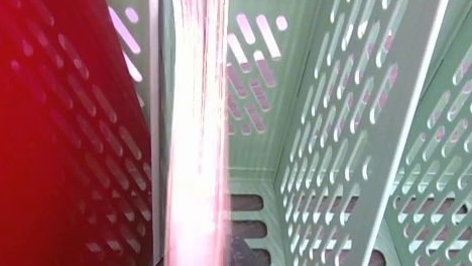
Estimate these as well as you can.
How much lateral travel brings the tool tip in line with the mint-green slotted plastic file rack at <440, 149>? 5.2 inches right
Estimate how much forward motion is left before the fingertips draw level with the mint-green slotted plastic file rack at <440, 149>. About 3.9 inches
